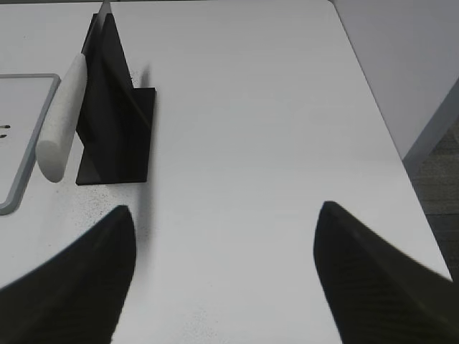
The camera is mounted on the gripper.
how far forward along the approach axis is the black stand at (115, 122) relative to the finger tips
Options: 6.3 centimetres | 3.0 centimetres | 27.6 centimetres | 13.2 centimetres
27.6 centimetres
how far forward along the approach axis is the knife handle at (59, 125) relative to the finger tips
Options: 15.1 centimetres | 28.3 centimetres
15.1 centimetres
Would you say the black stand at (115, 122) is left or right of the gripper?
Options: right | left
left
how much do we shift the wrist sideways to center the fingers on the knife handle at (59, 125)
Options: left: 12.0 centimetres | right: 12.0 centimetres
left: 12.0 centimetres
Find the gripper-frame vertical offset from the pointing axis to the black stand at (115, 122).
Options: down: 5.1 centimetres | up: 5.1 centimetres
down: 5.1 centimetres
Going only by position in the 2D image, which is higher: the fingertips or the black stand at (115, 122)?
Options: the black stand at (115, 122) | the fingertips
the black stand at (115, 122)
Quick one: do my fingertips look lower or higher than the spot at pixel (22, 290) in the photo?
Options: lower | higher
higher
